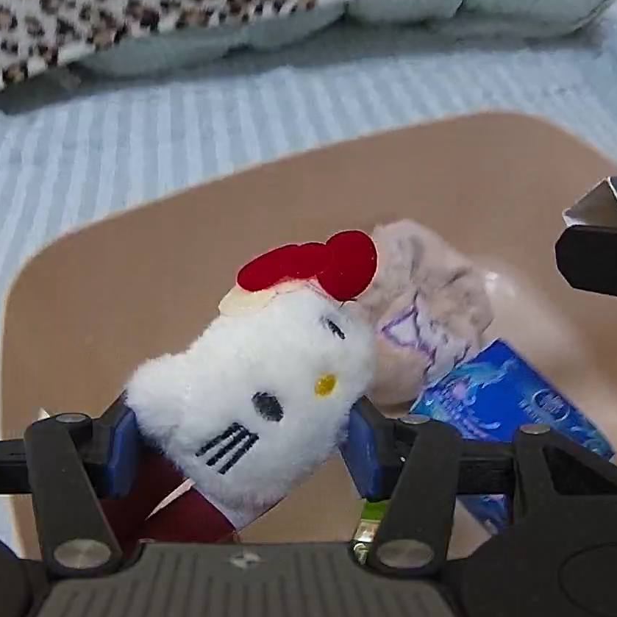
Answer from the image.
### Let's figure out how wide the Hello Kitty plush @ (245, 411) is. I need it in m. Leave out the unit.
0.043

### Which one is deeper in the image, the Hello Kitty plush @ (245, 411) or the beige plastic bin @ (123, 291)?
beige plastic bin

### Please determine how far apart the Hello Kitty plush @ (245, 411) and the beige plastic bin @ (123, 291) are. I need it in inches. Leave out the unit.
5.8

